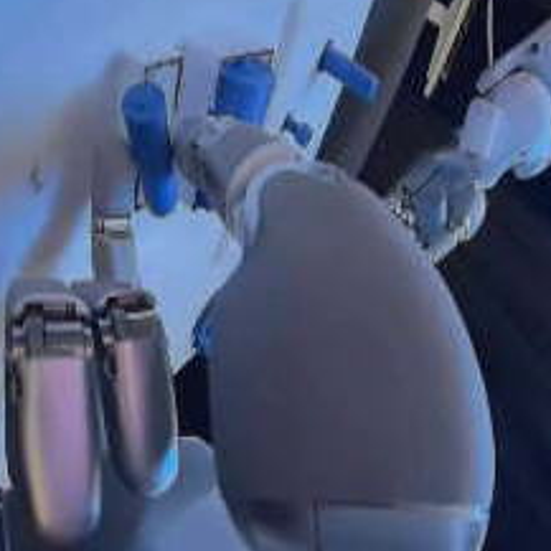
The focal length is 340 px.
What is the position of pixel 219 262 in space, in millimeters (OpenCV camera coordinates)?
(-49, -9, 300)

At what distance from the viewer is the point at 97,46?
91mm

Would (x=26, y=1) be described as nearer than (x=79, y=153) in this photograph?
Yes

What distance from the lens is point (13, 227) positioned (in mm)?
97

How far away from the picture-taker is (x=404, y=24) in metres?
0.45

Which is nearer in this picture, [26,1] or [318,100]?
[26,1]

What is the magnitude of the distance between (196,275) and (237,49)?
154 millimetres

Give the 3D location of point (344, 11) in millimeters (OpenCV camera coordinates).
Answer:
(62, -159, 238)

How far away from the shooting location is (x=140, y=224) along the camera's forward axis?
165 millimetres

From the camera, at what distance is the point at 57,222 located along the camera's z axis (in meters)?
0.12

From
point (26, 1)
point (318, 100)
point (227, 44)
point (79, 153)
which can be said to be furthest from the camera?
point (318, 100)

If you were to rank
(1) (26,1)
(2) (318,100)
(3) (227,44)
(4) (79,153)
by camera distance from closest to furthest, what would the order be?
(1) (26,1) → (4) (79,153) → (3) (227,44) → (2) (318,100)

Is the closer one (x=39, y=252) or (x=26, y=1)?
(x=26, y=1)

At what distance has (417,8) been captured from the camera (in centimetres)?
48.4

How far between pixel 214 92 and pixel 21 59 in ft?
0.26

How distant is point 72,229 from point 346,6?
0.782 ft

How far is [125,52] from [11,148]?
0.05 meters

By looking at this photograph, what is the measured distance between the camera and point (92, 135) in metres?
0.11

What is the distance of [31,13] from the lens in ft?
0.21

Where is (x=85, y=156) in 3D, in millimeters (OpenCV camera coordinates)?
(-70, -36, 111)

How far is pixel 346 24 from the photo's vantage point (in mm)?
255
